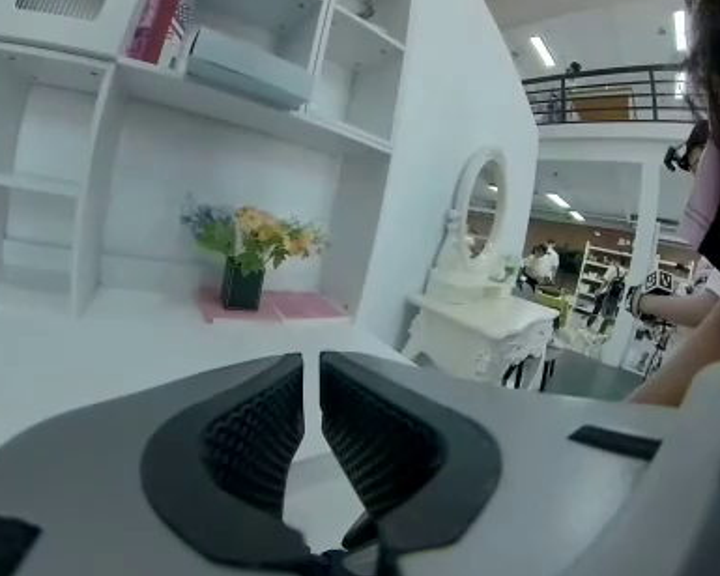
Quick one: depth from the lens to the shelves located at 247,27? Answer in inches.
It's roughly 20.9in from the lens.

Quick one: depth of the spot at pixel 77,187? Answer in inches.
It's roughly 12.5in from the lens.

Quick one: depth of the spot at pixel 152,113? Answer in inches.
It's roughly 19.3in from the lens.

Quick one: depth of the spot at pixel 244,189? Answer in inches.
It's roughly 28.2in from the lens.

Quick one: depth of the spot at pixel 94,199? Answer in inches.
It's roughly 15.2in from the lens.

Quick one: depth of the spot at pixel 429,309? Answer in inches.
It's roughly 50.9in from the lens.

